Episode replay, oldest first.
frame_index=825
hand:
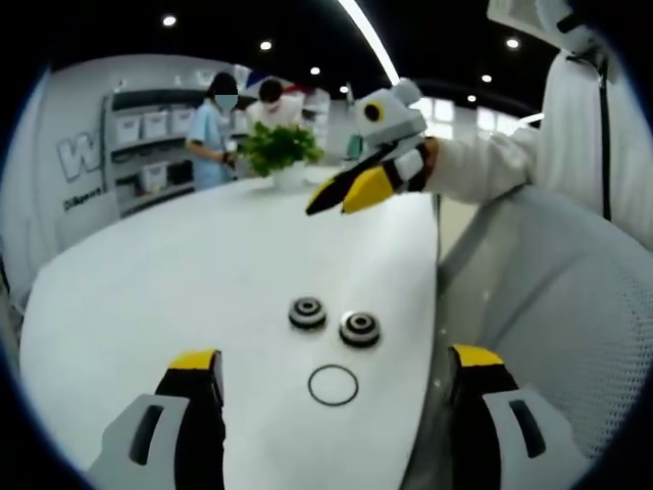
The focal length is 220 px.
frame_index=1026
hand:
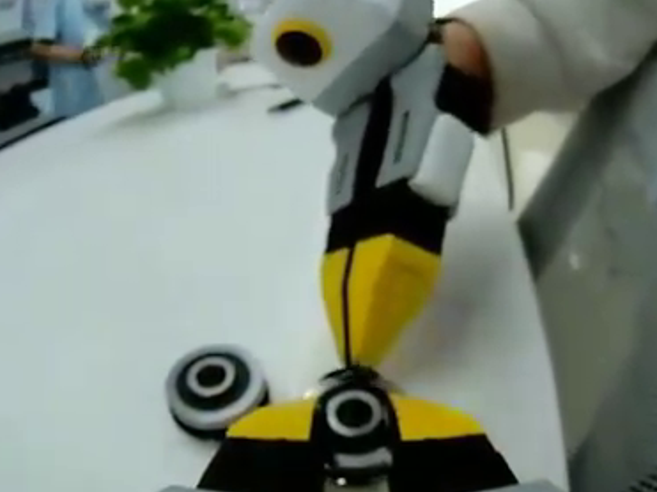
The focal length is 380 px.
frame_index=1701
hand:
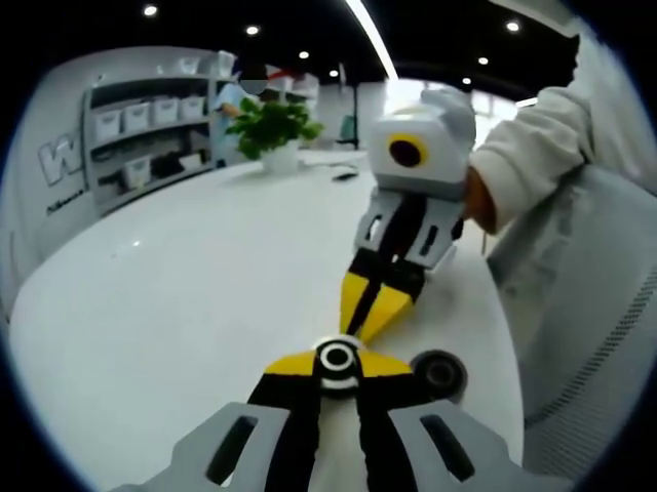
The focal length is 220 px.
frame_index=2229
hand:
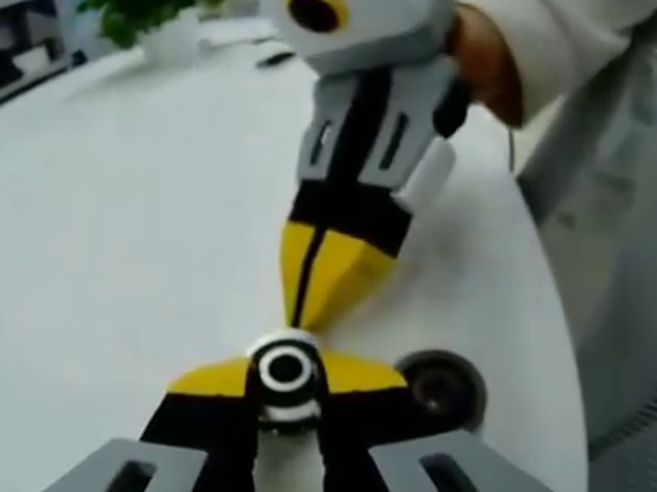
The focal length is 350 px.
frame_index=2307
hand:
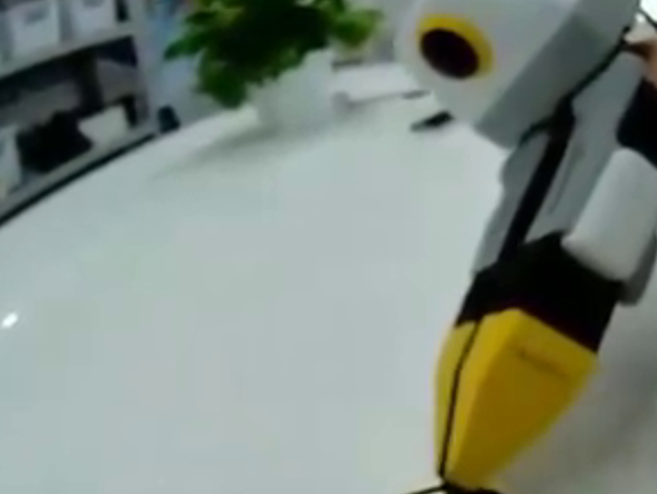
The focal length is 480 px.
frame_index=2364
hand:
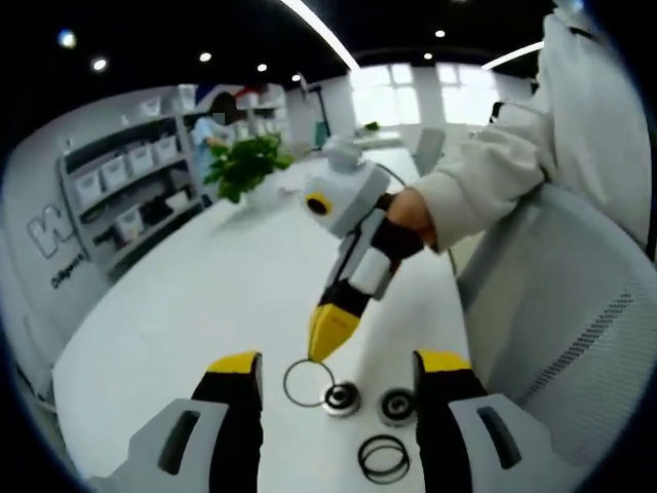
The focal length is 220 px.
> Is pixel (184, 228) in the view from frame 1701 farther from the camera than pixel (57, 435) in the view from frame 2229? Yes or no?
Yes
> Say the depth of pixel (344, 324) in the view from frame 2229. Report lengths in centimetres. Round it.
16
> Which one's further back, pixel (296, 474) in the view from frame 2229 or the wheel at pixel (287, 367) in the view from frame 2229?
wheel at pixel (287, 367) in the view from frame 2229
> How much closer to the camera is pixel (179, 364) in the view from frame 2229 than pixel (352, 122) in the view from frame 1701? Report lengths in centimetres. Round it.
167
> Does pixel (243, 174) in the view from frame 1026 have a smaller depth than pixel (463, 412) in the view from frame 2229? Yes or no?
No
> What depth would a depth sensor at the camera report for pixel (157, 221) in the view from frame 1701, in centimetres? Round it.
39
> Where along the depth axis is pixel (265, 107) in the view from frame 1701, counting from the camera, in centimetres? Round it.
62
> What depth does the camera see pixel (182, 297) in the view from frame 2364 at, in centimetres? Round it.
42
